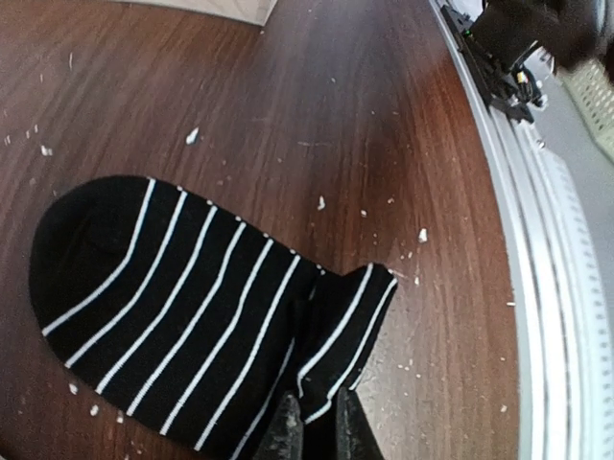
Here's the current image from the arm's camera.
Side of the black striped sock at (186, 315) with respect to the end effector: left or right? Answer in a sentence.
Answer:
In the photo, the black striped sock at (186, 315) is found to the left of the gripper.
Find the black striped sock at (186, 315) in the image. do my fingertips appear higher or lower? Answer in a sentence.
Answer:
In the image, the fingertips appear lower than the black striped sock at (186, 315).
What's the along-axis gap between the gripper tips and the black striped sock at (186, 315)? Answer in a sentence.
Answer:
The black striped sock at (186, 315) lies ahead of the gripper tips, along the gripper axis, by 1.5 cm.
